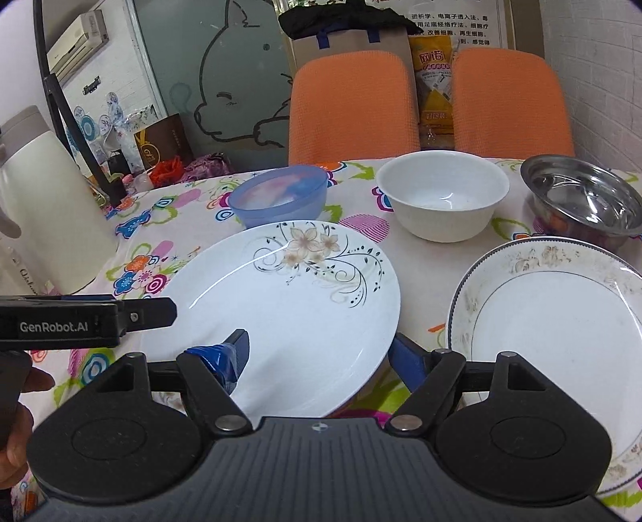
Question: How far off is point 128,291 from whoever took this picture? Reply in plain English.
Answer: Relative to the camera, point 128,291 sits at a depth of 286 millimetres.

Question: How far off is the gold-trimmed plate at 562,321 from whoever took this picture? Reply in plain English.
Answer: Relative to the camera, the gold-trimmed plate at 562,321 sits at a depth of 154 millimetres.

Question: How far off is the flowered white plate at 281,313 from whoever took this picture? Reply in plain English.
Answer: Relative to the camera, the flowered white plate at 281,313 sits at a depth of 216 millimetres.

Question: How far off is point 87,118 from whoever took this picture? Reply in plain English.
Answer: Relative to the camera, point 87,118 sits at a depth of 1528 millimetres.

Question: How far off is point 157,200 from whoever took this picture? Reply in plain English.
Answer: Relative to the camera, point 157,200 sits at a depth of 480 millimetres.

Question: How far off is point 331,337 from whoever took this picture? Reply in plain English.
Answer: Relative to the camera, point 331,337 sits at a depth of 181 millimetres.

